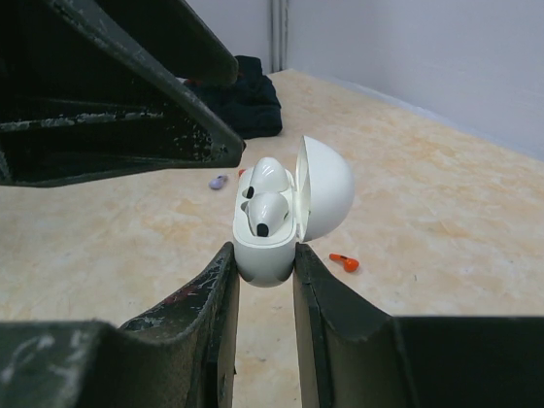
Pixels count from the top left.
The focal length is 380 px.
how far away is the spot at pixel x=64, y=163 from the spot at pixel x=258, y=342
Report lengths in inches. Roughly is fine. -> roughly 10 in
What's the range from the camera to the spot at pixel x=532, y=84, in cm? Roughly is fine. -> roughly 54 cm
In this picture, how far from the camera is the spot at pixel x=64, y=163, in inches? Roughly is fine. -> roughly 5 in
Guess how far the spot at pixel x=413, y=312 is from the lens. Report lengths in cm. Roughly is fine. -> roughly 35 cm
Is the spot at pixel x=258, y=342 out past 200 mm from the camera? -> yes
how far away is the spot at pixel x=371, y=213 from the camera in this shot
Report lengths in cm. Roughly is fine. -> roughly 46 cm
